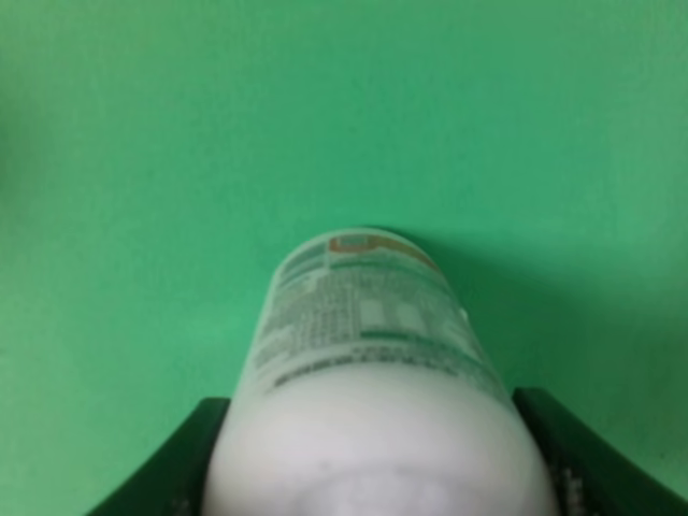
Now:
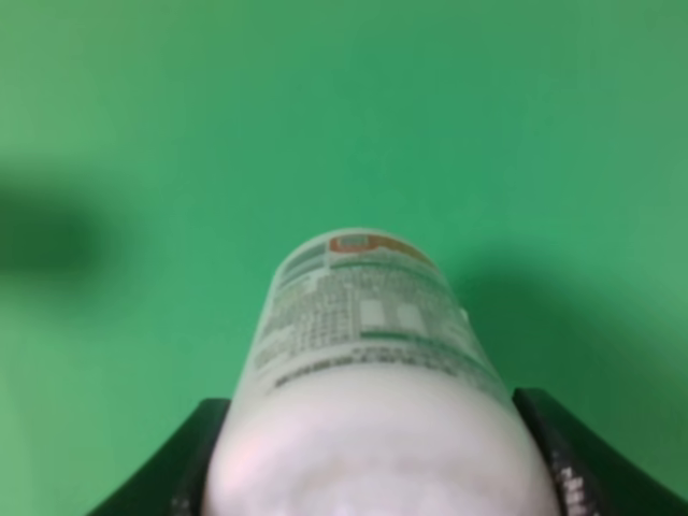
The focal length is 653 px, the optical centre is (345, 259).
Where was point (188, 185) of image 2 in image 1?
[93, 60]
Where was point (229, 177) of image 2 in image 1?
[156, 48]
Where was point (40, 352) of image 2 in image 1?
out of view
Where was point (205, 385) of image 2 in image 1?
[142, 351]
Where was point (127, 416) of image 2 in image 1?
[36, 392]
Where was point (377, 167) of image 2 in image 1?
[389, 32]
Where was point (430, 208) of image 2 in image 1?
[467, 98]
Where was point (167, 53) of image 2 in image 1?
out of view
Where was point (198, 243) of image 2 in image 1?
[116, 151]
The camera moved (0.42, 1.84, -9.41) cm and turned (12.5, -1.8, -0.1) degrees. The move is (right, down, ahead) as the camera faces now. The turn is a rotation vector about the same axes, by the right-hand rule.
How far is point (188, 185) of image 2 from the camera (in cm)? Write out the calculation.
Match in image 1: (93, 60)
Lens distortion: small
Without the rotation = (93, 60) rotated by (-12.5, 1.8, 0.1) degrees = (126, 209)
Disparity in x = 126 - 188 = -62 px
Pixels from centre = 126 - 345 = -219 px
Depth = (focal length · move right - pixels from centre · move ahead) / disparity = (653 · 0.42 - (-219) · (-9.41)) / (-62) = (274.26 - 2060.79) / (-62) = -1786.53 / (-62) = 28.8 cm
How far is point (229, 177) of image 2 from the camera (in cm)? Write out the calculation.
Match in image 1: (156, 48)
Lens distortion: small
Without the rotation = (156, 48) rotated by (-12.5, 1.8, 0.1) degrees = (186, 198)
Disparity in x = 186 - 229 = -43 px
Pixels from centre = 186 - 345 = -159 px
Depth = (focal length · move right - pixels from centre · move ahead) / disparity = (653 · 0.42 - (-159) · (-9.41)) / (-43) = (274.26 - 1496.19) / (-43) = -1221.93 / (-43) = 28.4 cm
